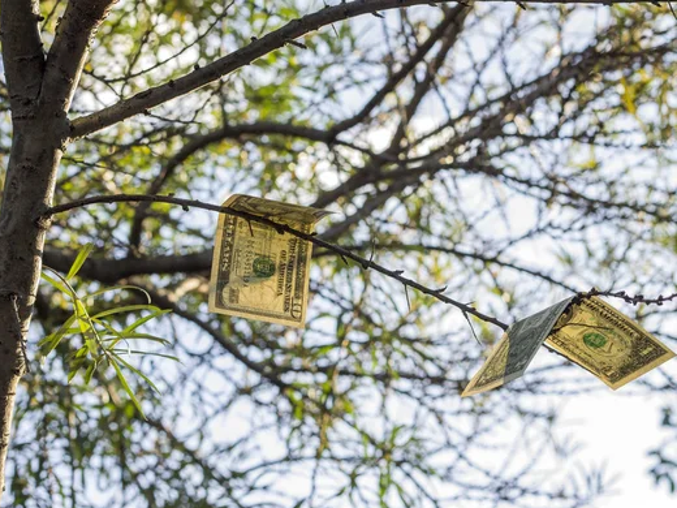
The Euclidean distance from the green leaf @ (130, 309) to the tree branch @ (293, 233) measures one hundred twenty-eight millimetres.
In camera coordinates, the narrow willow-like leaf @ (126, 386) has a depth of one thousand nine millimetres.
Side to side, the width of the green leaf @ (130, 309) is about five millimetres.
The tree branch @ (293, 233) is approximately six millimetres in width.
